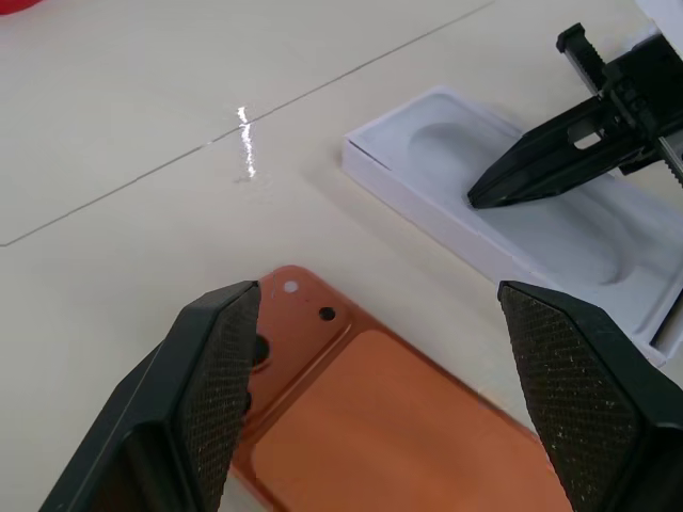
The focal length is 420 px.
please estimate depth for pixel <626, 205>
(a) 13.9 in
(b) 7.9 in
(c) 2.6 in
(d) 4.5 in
b
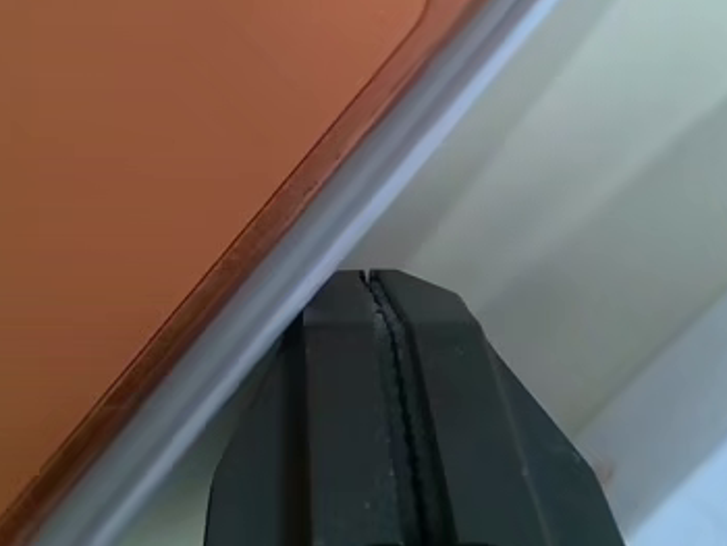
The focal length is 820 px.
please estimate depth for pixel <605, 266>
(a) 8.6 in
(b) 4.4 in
b
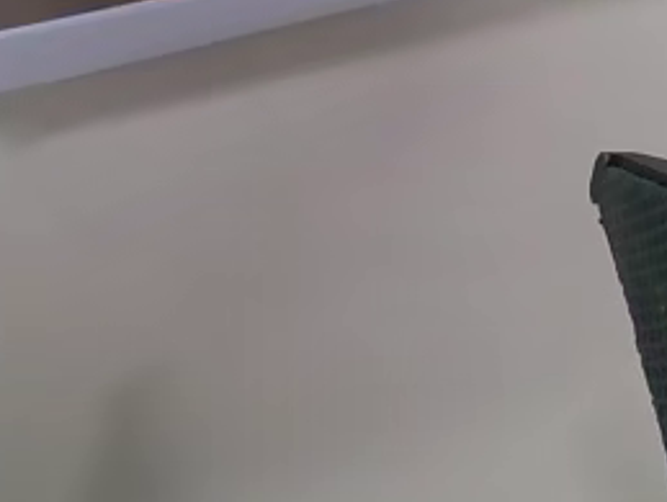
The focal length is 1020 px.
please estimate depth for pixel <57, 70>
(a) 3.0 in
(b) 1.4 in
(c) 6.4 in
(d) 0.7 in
c
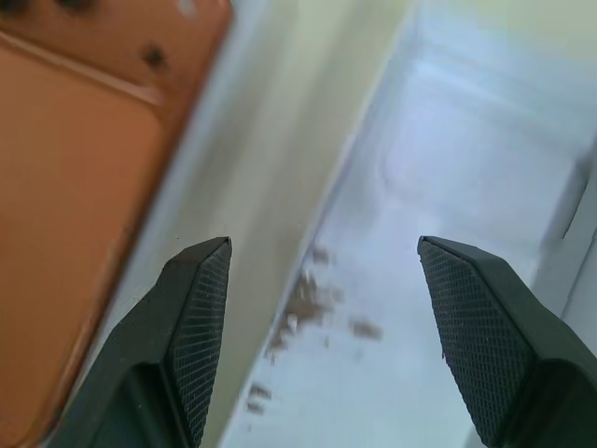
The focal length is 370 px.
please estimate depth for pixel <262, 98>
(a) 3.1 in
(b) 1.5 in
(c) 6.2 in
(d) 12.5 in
c
